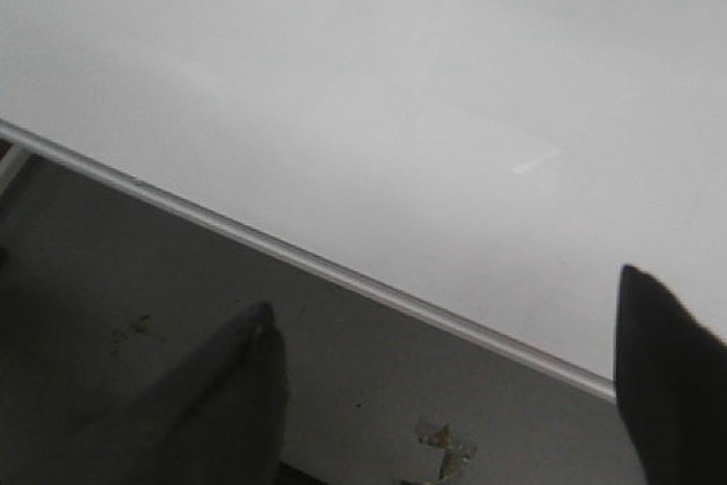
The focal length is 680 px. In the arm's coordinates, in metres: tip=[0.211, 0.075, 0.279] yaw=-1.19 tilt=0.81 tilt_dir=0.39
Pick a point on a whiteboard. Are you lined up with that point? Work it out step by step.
Whiteboard: pixel (605, 56)
Spot straight below the gripper: (466, 477)
Gap right in the picture ≈ 0.073 m
Gap up in the picture ≈ 0.163 m
Picture right, in the arm's axes = (cos(yaw), sin(yaw)) = (cos(-1.19), sin(-1.19)) = (0.372, -0.928)
Picture up, in the arm's axes = (-sin(yaw), cos(yaw)) = (0.928, 0.372)
Move = gap right × picture right + gap up × picture up = 0.073 × (0.372, -0.928) + 0.163 × (0.928, 0.372) = (0.178, -0.007) m
Goal = tip + move = (0.211, 0.075) + (0.178, -0.007) = (0.389, 0.068) m
Distance to move = √(0.178² + (-0.007)²) = 0.178 m
Lined up (within 0.02 m)? 0.178 ≥ 0.02, so no
